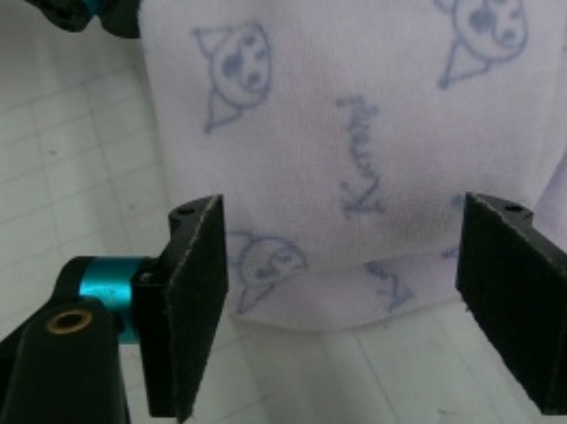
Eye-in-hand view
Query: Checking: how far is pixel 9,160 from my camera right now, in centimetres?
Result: ~18.9 centimetres
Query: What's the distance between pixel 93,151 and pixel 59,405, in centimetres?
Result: ~15.1 centimetres
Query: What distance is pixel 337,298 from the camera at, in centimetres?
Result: ~13.9 centimetres
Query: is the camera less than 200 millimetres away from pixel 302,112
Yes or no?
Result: Yes
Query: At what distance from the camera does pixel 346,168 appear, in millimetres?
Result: ~115 millimetres
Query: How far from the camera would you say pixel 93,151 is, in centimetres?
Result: ~18.7 centimetres
